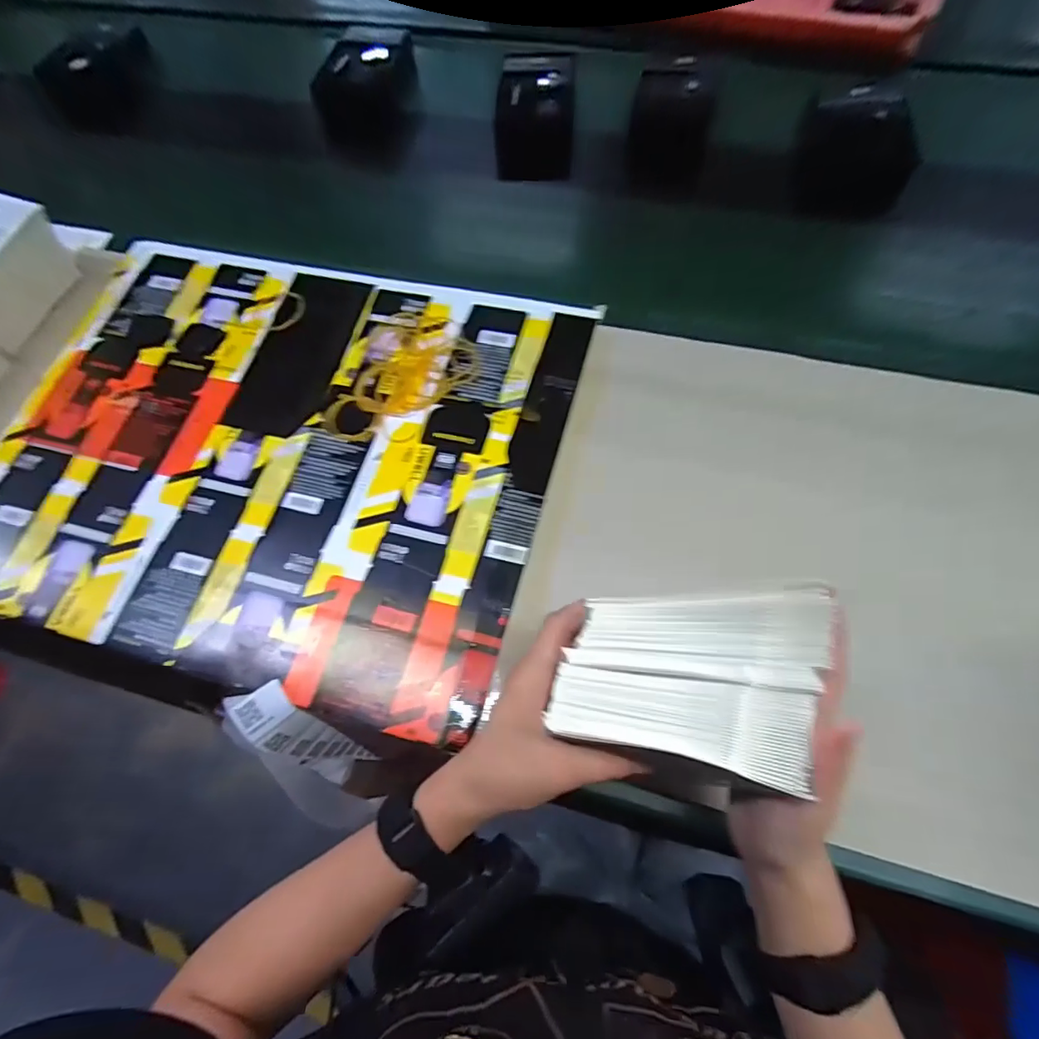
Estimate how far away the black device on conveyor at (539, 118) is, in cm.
59.2
